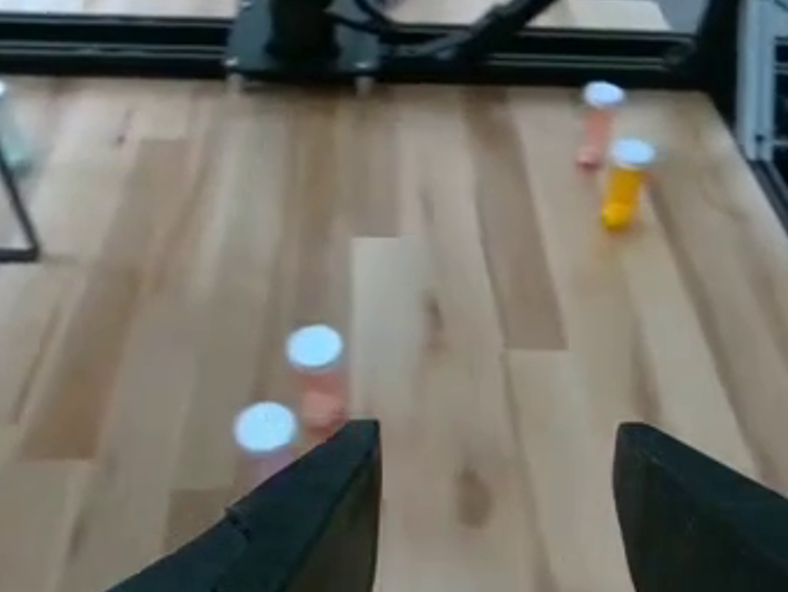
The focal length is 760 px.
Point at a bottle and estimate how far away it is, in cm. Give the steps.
Position in the image: (632, 154)
Endpoints: (621, 229), (634, 141)
Size in the image = √((634 − 621)² + (229 − 141)²) = 89 px
Physical size ≈ 6.4 cm
Distance from the camera = focal length × physical size / size in the image = 760 × 6.4 / 89 = 54.7 cm
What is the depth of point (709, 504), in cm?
7.8
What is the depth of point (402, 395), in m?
0.431
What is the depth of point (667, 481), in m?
0.086
